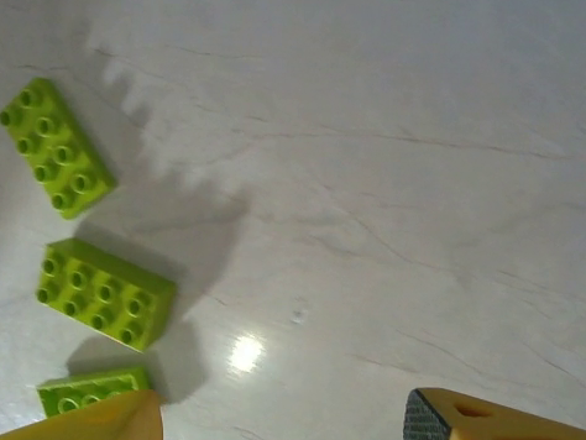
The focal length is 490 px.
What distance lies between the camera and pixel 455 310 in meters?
0.207

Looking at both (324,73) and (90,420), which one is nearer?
(90,420)

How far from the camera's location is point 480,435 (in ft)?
0.230

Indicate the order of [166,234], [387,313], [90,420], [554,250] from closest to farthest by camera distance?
[90,420]
[554,250]
[387,313]
[166,234]

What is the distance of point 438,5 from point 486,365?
0.148 m

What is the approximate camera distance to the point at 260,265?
0.226 metres

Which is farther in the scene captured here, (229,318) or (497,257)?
(229,318)

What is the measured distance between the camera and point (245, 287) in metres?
0.229

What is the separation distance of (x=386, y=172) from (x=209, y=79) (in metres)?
0.088

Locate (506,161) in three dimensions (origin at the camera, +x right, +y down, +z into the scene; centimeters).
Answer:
(8.4, -2.3, 19.3)

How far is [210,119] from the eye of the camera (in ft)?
0.722

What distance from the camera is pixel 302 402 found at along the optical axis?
9.12 inches

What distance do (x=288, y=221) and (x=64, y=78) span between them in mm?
131

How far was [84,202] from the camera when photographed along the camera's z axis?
23.2 cm

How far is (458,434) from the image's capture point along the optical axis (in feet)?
0.231

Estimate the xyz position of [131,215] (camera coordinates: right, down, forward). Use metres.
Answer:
(-0.080, -0.002, 0.238)

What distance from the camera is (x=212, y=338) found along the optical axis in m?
0.238

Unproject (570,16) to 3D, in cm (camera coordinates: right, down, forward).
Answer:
(10.1, -7.4, 18.1)

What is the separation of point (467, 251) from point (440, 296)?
0.87 inches

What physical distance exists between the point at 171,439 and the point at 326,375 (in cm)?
9.6

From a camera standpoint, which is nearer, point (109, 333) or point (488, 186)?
point (488, 186)

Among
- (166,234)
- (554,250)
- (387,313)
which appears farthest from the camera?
(166,234)

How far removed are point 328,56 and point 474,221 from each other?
0.297ft
